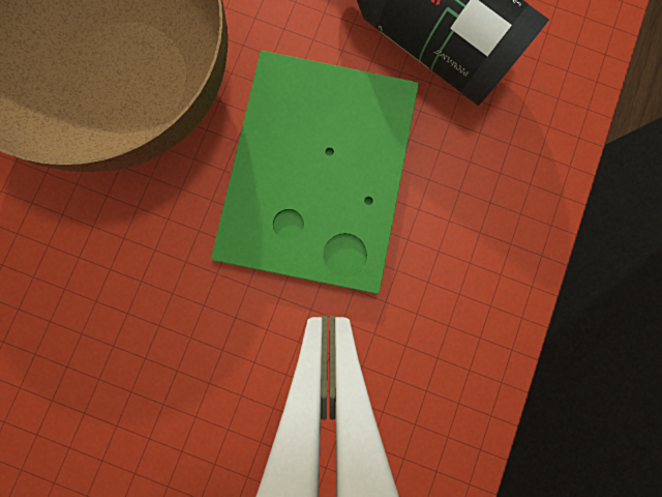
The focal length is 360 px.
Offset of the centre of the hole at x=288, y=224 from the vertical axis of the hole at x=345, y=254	43 mm
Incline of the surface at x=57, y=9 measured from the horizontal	37 deg
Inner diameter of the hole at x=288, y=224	21 mm
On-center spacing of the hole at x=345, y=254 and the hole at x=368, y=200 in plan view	40 mm
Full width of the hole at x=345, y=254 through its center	29 mm
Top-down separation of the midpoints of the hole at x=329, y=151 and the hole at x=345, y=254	72 mm
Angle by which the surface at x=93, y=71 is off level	0 deg
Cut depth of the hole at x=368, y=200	6 mm
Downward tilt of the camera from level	84 deg
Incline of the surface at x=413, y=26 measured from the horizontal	69 deg
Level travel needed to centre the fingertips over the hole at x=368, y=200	76 mm
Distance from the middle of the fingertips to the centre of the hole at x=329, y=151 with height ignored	104 mm
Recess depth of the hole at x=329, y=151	6 mm
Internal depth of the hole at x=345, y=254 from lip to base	4 mm
